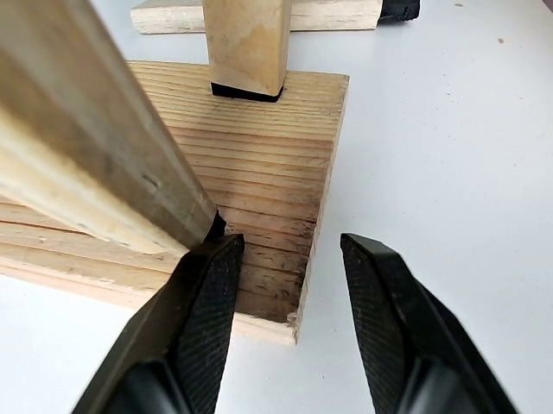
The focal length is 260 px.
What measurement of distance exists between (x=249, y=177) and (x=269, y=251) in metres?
0.040

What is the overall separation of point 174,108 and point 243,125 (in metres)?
0.045

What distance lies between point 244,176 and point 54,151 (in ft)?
0.270

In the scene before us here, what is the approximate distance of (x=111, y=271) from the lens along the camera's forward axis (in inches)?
3.62

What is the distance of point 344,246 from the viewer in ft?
0.328

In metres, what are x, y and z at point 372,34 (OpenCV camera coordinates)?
(0.077, -0.165, 0.229)

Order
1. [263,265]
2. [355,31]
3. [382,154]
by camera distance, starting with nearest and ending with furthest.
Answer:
[263,265] < [382,154] < [355,31]

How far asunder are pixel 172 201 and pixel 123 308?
6.4cm

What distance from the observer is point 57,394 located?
0.092 metres

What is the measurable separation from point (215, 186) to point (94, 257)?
0.174ft

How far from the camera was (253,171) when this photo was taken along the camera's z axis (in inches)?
4.85

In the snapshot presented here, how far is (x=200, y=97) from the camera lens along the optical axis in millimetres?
156

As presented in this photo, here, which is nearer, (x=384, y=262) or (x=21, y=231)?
(x=384, y=262)

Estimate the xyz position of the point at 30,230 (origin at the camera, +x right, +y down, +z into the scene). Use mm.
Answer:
(-99, 3, 102)

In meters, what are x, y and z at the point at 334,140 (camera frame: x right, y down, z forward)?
(0.026, -0.043, 0.134)

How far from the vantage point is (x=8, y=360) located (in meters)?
0.098

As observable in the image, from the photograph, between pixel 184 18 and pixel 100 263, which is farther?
pixel 184 18

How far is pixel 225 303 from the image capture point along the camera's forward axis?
7.5 centimetres

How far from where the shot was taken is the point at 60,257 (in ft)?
0.311

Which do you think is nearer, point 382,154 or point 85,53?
point 85,53

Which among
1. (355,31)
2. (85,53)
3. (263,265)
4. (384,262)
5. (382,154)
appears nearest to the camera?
(85,53)

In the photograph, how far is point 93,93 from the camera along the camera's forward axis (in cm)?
4.6
